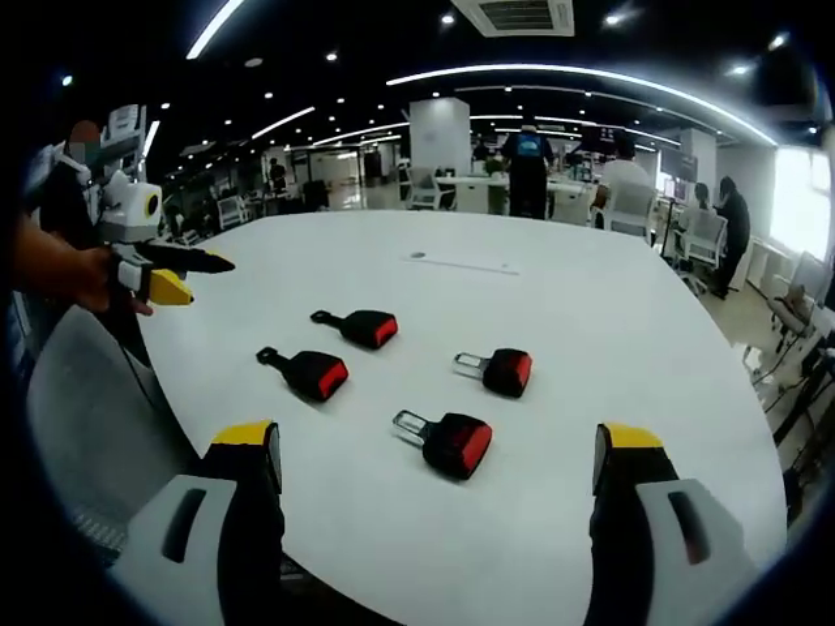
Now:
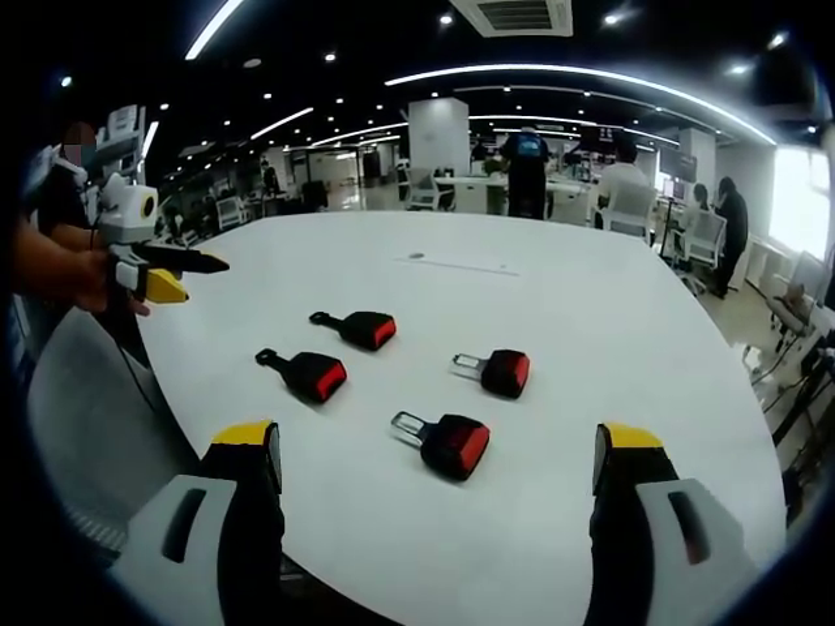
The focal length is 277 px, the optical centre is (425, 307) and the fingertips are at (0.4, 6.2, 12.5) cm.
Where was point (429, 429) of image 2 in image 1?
[431, 428]
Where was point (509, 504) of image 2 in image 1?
[507, 505]
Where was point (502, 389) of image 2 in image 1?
[505, 388]
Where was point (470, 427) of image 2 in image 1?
[472, 426]
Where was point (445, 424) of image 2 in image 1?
[447, 423]
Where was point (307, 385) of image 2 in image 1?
[308, 384]
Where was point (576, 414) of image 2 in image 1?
[577, 413]
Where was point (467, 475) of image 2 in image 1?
[469, 474]
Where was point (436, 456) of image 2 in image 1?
[437, 455]
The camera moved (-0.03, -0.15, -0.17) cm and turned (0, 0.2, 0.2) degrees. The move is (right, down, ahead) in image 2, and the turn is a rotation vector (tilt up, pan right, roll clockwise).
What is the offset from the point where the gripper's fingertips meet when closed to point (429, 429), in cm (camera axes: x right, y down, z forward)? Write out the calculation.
Match in image 1: (431, 428)
Lens distortion: small
Without the rotation = (431, 428) rotated by (0, -0.2, -0.2) degrees = (430, 428)
Disparity in x = 430 - 429 = 1 px, too small to triangulate
Estimated depth ≈ 24.3 cm
Right of the camera ≈ 0.4 cm
Down from the camera ≈ 11.5 cm
Offset = (right, down, depth) - fingertips = (0.4, 11.5, 24.3) - (0.4, 6.2, 12.5) = (0.0, 5.3, 11.8) cm
Is that point where the fingertips would close? no
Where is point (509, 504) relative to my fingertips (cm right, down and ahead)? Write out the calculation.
Match in image 1: (507, 505)
Lens distortion: too large to triangulate
Estimated depth ≈ 18.3 cm
Right of the camera ≈ 7.1 cm
Down from the camera ≈ 16.7 cm
Offset = (right, down, depth) - fingertips = (7.1, 16.7, 18.3) - (0.4, 6.2, 12.5) = (6.7, 10.5, 5.8) cm
Is that point where the fingertips would close? no
